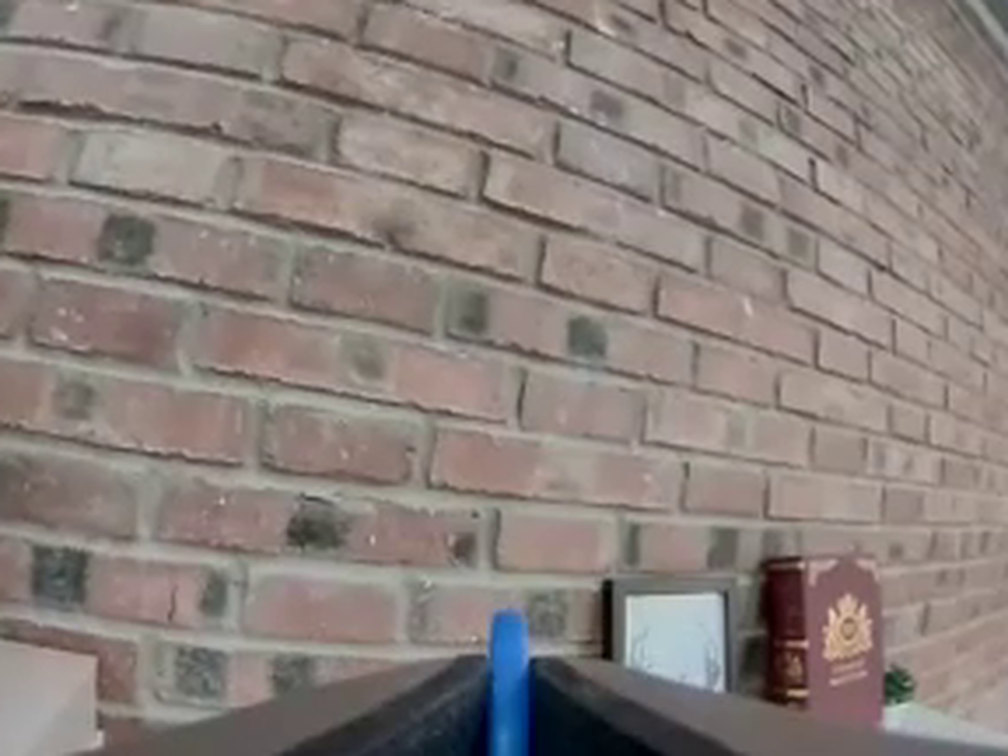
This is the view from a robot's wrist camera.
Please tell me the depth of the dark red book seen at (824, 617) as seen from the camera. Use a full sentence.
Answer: The distance between the lens and the dark red book seen at (824, 617) is 472 mm.
